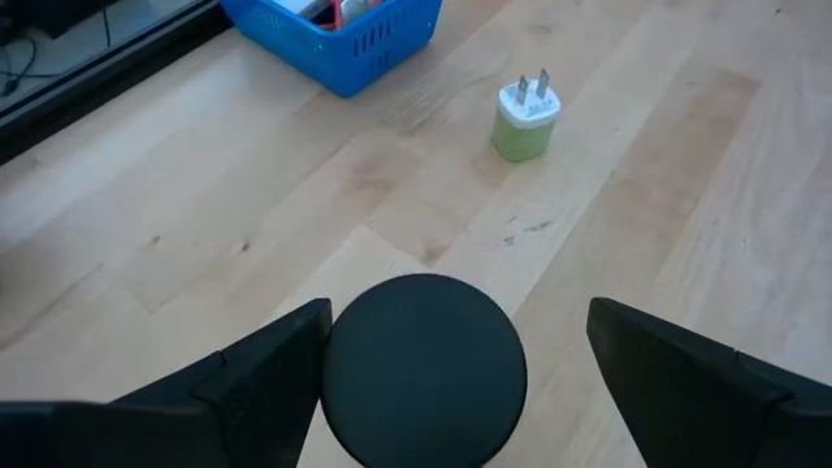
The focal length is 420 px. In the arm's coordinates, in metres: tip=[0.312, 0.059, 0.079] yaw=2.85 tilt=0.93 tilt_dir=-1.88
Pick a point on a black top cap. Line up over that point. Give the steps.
Black top cap: pixel (423, 371)
Spot straight below the gripper: (458, 312)
Gap right in the image ≈ -0.009 m
Gap up in the image ≈ -0.018 m
Image right, in the arm's axes = (cos(yaw), sin(yaw)) = (cos(2.85), sin(2.85)) = (-0.958, 0.287)
Image up, in the arm's axes = (-sin(yaw), cos(yaw)) = (-0.287, -0.958)
Move = gap right * image right + gap up * image up = -0.009 * (-0.958, 0.287) + (-0.018) * (-0.287, -0.958) = (0.014, 0.015) m
Goal = tip + move = (0.312, 0.059) + (0.014, 0.015) = (0.326, 0.074) m
Distance to move = sqrt(0.014^2 + 0.015^2) = 0.021 m
Already lined up (within 0.02 m)? 0.021 >= 0.02, so no
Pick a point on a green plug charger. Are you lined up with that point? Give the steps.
Green plug charger: pixel (525, 120)
Spot straight below the gripper: (458, 312)
Gap right in the image ≈ 0.047 m
Gap up in the image ≈ 0.131 m
Image right, in the arm's axes = (cos(yaw), sin(yaw)) = (cos(2.85), sin(2.85)) = (-0.958, 0.287)
Image up, in the arm's axes = (-sin(yaw), cos(yaw)) = (-0.287, -0.958)
Move = gap right * image right + gap up * image up = 0.047 * (-0.958, 0.287) + 0.131 * (-0.287, -0.958) = (-0.083, -0.112) m
Goal = tip + move = (0.312, 0.059) + (-0.083, -0.112) = (0.229, -0.053) m
Distance to move = sqrt((-0.083)^2 + (-0.112)^2) = 0.139 m
Lined up (within 0.02 m)? 0.139 >= 0.02, so no
